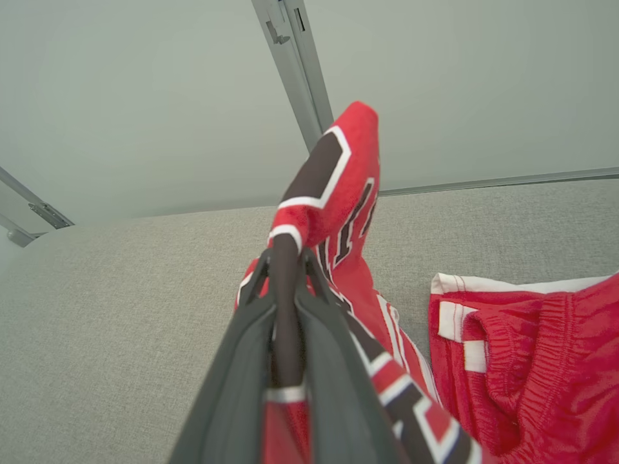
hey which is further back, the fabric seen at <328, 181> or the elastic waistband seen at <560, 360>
The elastic waistband sits farther back.
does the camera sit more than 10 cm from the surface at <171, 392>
Yep.
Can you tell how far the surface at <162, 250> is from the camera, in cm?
Somewhere near 42.3 cm.
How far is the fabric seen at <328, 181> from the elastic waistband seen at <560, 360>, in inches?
The distance is about 7.7 in.
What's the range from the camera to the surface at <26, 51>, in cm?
Maybe 55.2 cm.
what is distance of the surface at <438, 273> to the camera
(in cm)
26.5 cm from the camera.
